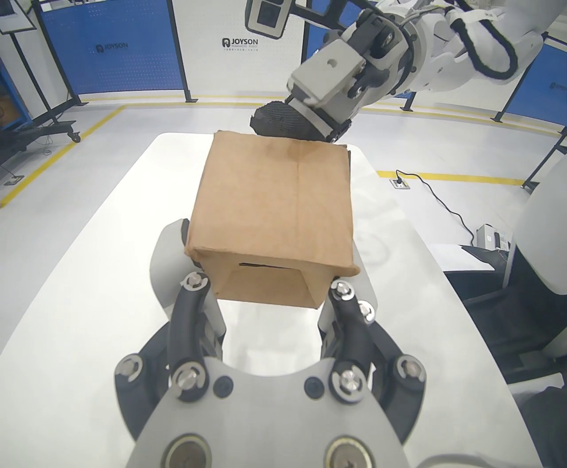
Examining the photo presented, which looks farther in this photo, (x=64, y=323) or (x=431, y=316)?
(x=431, y=316)

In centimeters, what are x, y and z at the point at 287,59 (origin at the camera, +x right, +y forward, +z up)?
(19.4, 241.5, 210.9)

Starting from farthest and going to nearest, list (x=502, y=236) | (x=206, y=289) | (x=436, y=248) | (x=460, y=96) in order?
1. (x=460, y=96)
2. (x=502, y=236)
3. (x=436, y=248)
4. (x=206, y=289)

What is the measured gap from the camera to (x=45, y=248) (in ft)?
3.526

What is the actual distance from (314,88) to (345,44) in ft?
0.115

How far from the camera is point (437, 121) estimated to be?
2.536 m

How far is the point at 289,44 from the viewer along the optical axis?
2.303 meters

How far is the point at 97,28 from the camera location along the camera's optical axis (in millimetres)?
2095

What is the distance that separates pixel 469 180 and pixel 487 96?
2289mm

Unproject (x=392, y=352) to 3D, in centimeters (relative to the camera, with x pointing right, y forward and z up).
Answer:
(4.6, 7.8, -4.3)

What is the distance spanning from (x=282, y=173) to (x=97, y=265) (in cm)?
33.0

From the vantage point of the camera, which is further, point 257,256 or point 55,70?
point 55,70

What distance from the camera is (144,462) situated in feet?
0.143

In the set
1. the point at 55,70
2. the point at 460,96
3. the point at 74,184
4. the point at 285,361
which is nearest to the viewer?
the point at 285,361

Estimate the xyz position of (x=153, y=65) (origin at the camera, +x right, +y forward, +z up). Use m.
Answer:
(-1.415, 2.424, 2.090)

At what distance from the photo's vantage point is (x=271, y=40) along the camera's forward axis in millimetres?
2273

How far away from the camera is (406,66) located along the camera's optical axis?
0.578ft

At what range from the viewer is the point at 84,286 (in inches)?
10.86

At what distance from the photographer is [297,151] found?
12.1 centimetres

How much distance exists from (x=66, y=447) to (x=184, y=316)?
0.794ft

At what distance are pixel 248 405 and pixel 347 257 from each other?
6.9 centimetres

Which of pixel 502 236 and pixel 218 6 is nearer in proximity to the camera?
pixel 502 236

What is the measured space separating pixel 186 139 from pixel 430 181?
6.110 feet
